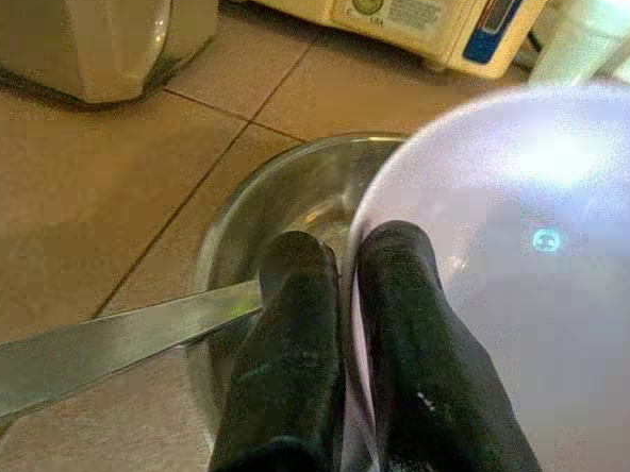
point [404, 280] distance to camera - 3in
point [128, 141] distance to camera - 8in
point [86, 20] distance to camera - 7in
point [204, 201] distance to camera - 7in
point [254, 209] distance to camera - 6in
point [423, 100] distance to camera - 11in
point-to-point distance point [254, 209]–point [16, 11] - 5in
